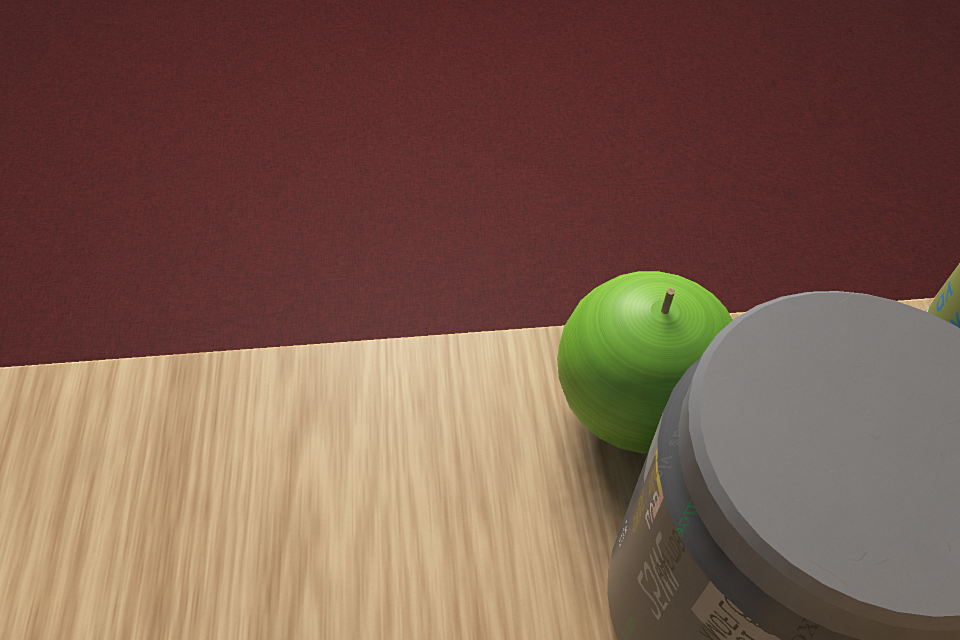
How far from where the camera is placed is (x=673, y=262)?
4.420 ft

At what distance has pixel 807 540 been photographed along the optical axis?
15.6 centimetres

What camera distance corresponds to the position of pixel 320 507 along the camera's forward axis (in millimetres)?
283

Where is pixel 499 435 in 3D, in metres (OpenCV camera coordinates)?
(0.007, 0.043, 0.300)

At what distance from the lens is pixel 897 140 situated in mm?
1532

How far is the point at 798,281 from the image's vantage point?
52.13 inches

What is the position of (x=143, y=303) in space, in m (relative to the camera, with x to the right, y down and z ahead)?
(-0.537, -0.026, 1.290)

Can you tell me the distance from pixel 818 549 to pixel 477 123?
57.63 inches

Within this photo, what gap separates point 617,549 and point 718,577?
0.076m

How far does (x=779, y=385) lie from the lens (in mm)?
178

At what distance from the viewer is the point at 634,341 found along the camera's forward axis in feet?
0.842

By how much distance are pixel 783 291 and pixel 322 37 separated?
107.5 cm

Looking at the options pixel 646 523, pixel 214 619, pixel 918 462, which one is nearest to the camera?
pixel 918 462

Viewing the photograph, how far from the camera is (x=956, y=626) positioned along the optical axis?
0.148 metres

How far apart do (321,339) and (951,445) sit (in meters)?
1.134

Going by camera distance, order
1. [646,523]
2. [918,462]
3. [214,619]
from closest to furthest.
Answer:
1. [918,462]
2. [646,523]
3. [214,619]

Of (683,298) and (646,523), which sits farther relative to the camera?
(683,298)

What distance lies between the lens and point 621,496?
0.286 m

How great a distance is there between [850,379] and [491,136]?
1.403 m

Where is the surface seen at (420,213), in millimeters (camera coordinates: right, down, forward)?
(-104, -186, 1412)

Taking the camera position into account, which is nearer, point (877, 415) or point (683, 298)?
point (877, 415)

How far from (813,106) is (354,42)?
0.943 metres
